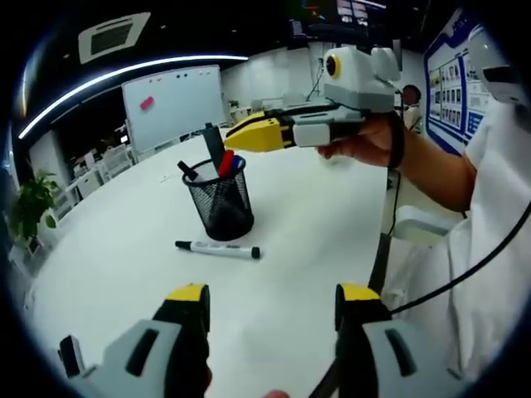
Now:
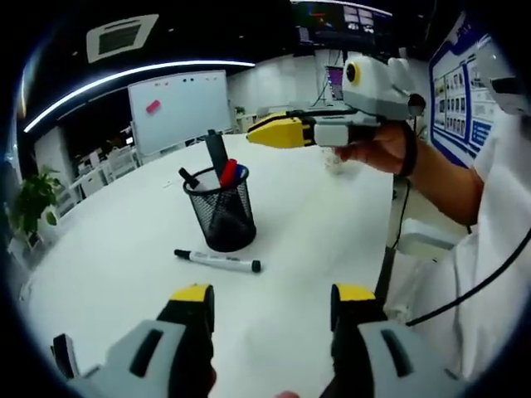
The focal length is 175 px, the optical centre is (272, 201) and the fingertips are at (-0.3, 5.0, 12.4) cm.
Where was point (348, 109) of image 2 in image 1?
[330, 103]
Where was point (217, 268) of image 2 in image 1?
[217, 256]
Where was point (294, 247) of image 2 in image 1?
[292, 234]
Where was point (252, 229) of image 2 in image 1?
[250, 217]
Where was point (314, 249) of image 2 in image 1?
[311, 236]
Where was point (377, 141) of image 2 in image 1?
[363, 135]
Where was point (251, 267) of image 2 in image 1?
[251, 254]
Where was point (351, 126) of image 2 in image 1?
[332, 124]
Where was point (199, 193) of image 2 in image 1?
[198, 184]
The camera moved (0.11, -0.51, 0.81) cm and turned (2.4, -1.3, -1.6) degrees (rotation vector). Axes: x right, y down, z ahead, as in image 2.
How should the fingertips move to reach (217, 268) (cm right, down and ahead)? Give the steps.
Same point in image 1: (217, 256)
Lens distortion: small
With the camera's turn undone = (217, 256) rotated by (-2.4, 1.3, 1.6) degrees = (219, 262)
Shift in y = 262 - 268 = -6 px, too small to triangulate
Estimated depth ≈ 20.9 cm
Right of the camera ≈ -7.2 cm
Down from the camera ≈ 8.7 cm
Offset = (right, down, depth) - fingertips = (-7.2, 8.7, 20.9) - (-0.3, 5.0, 12.4) = (-6.9, 3.7, 8.5) cm
Would closing now pinch that exact spot? no
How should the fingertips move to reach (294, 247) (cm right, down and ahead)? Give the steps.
Same point in image 1: (292, 234)
Lens distortion: small
With the camera's turn undone = (292, 234) rotated by (-2.4, 1.3, 1.6) degrees = (295, 242)
Shift in y = 242 - 247 = -5 px, too small to triangulate
Estimated depth ≈ 22.9 cm
Right of the camera ≈ 3.1 cm
Down from the camera ≈ 6.2 cm
Offset = (right, down, depth) - fingertips = (3.1, 6.2, 22.9) - (-0.3, 5.0, 12.4) = (3.4, 1.2, 10.5) cm
Would closing now pinch that exact spot? no
